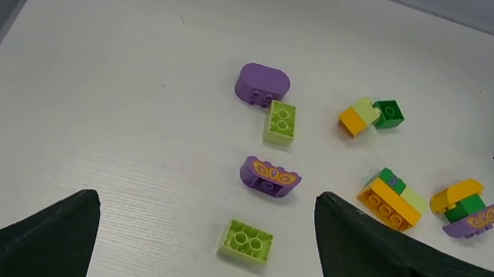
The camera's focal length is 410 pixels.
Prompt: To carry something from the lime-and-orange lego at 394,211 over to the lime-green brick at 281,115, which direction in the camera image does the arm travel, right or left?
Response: left

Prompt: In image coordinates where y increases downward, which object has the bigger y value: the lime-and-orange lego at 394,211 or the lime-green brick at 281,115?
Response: the lime-and-orange lego

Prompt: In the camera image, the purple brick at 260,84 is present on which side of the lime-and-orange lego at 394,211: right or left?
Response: left

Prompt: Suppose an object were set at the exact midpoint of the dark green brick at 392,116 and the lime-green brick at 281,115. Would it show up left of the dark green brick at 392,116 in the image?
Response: yes

